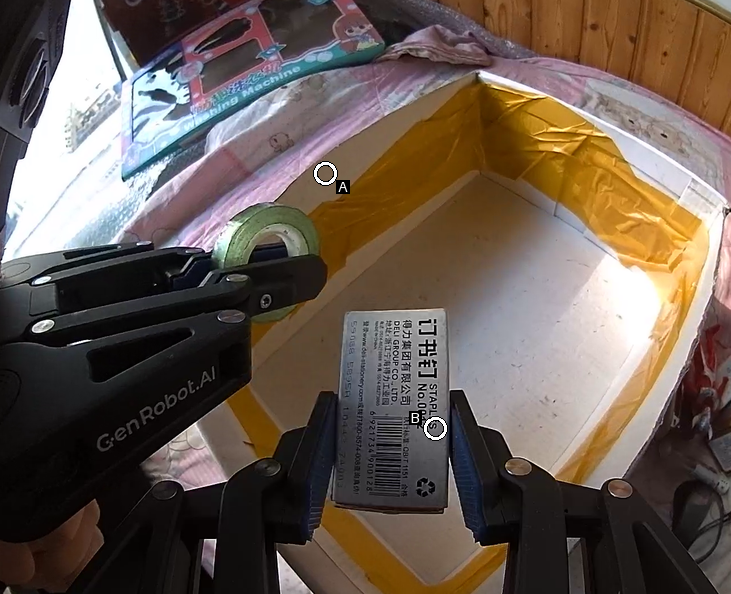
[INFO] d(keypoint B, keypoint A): 6.9 inches
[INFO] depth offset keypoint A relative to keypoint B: 4.6 inches
